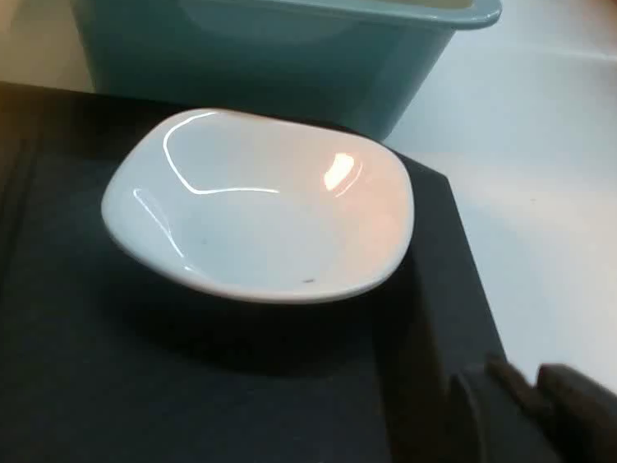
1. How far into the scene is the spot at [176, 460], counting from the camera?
25.0 cm.
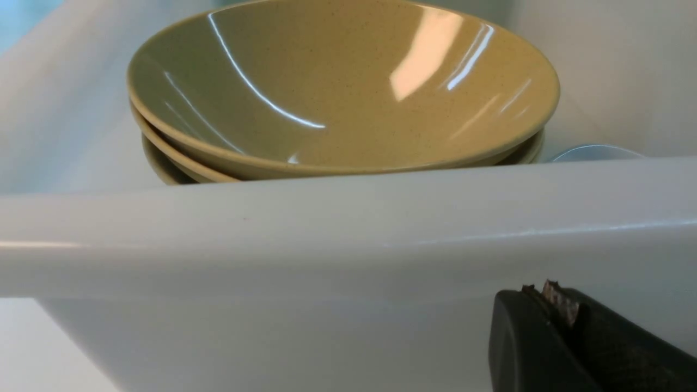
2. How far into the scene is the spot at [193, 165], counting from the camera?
20.3 cm.
